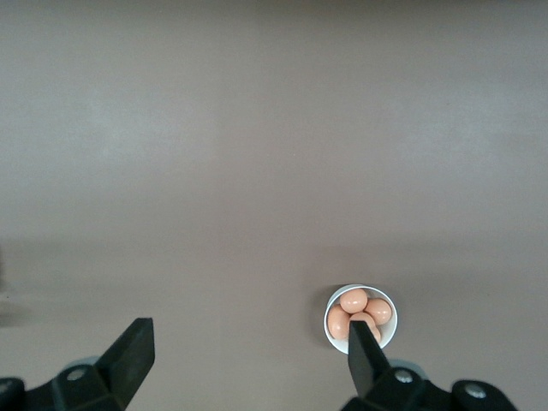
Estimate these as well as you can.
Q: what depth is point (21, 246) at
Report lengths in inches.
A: 22.0 in.
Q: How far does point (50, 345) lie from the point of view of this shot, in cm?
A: 57.7 cm.
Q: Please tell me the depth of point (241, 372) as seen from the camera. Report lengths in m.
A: 0.584 m.
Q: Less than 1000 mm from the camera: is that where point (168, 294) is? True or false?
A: True.
